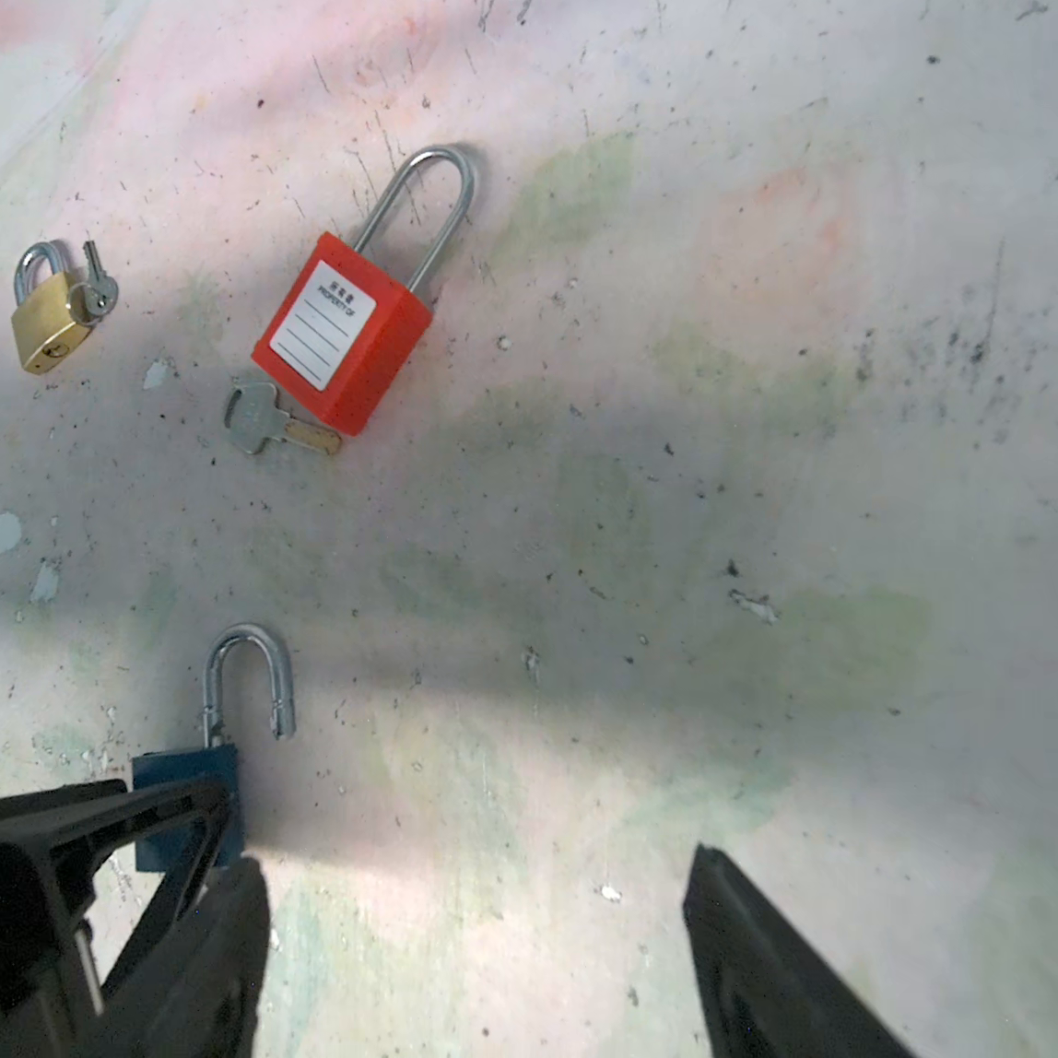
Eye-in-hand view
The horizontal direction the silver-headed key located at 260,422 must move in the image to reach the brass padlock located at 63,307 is left.
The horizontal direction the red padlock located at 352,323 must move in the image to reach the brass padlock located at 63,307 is left.
